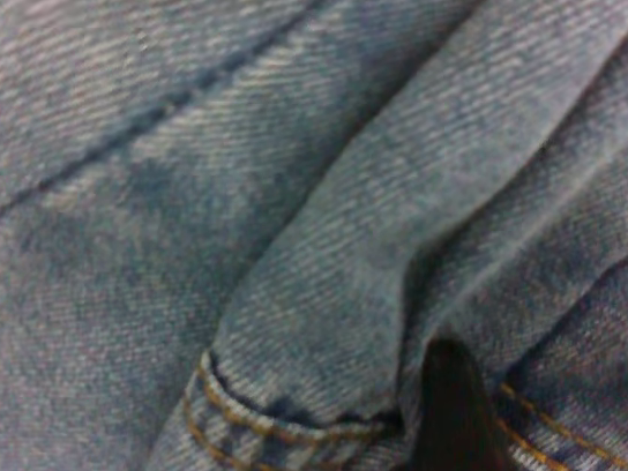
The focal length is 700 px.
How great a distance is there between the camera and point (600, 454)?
0.343ft

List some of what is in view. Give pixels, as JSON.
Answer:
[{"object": "hem", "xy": [273, 426]}]

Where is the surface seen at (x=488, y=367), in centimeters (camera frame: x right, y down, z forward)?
(2.6, 2.0, 10.5)

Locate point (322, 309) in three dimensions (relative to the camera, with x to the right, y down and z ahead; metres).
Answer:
(0.001, 0.009, 0.088)

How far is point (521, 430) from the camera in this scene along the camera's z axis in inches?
4.16

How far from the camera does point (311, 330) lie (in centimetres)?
8.9

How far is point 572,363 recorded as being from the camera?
0.10 m

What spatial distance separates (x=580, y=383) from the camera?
104mm

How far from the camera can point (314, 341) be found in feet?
0.29

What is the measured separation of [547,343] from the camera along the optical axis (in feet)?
0.34

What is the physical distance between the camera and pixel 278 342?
0.293ft
